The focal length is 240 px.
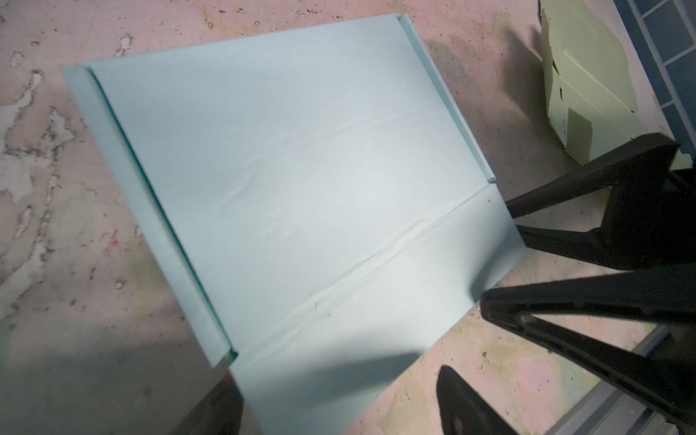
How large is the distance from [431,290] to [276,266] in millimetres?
67

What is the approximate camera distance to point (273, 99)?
0.331 ft

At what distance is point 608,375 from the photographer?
0.309 feet

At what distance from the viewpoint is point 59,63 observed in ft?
0.369

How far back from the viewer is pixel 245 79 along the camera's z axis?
9.9cm

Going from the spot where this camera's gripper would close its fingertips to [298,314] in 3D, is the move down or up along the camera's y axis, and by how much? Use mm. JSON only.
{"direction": "up", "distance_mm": 26}

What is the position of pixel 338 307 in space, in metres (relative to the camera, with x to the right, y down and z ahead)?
(0.000, 0.025, 0.091)

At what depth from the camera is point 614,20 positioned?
400 mm

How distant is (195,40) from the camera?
5.43 inches

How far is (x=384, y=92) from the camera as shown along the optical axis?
0.123 m

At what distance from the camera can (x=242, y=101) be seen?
0.096m

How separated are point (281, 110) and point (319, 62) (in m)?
0.033

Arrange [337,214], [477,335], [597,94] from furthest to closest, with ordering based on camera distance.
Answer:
[597,94] → [477,335] → [337,214]

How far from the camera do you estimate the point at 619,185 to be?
0.392ft

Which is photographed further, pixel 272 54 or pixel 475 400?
pixel 272 54

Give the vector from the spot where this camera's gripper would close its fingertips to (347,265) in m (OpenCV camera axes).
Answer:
(0.004, -0.040, 0.002)

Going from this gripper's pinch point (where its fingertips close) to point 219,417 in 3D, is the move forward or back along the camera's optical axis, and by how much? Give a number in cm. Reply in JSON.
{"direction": "back", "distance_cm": 2.1}

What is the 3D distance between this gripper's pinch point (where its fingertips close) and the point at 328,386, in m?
0.009

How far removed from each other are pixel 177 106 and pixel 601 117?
0.458 metres

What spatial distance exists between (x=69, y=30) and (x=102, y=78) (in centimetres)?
7.4

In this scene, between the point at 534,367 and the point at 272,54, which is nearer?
the point at 272,54

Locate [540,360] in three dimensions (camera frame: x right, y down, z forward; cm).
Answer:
(15.4, 8.7, 18.6)

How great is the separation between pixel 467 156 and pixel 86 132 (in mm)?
187

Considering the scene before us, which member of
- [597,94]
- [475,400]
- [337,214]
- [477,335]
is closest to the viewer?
[475,400]

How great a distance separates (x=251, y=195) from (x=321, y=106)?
5.1 centimetres

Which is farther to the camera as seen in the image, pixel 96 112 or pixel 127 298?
pixel 127 298

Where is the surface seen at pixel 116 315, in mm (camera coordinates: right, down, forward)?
(-92, 30, 101)
